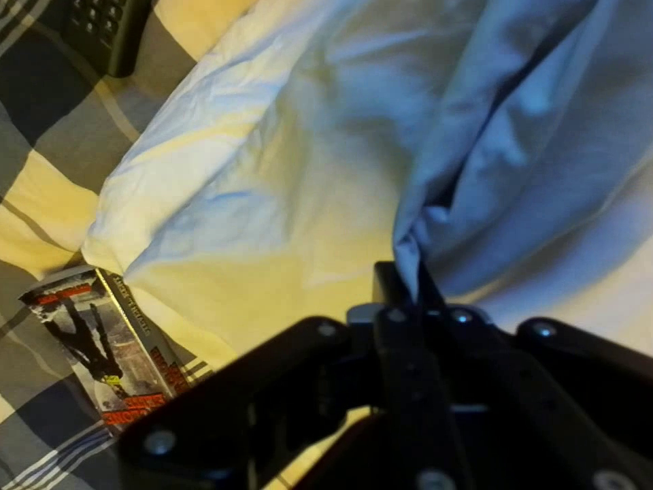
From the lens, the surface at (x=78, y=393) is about 51.2 cm away.
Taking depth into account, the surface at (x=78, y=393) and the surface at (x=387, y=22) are 48.7 cm apart.
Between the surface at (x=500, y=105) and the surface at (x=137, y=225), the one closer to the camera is the surface at (x=500, y=105).
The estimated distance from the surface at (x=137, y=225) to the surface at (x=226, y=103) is 10.4 cm.
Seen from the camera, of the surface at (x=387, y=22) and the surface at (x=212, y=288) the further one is the surface at (x=212, y=288).
